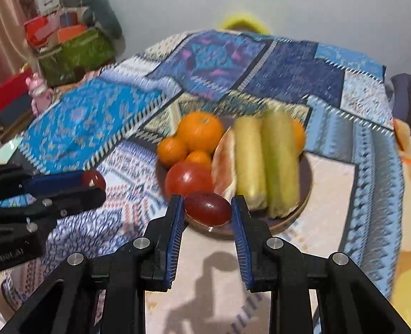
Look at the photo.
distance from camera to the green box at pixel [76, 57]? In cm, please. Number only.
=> 114
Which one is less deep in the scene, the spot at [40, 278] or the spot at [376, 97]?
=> spot at [40, 278]
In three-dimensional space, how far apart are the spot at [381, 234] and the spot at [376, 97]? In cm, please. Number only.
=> 30
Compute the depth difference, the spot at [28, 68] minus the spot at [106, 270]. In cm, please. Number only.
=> 64
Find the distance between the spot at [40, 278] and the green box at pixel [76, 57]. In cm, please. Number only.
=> 145
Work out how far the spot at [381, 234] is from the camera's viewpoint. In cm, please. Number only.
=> 19
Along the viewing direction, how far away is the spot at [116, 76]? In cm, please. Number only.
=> 46
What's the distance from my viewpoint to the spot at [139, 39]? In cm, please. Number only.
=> 135
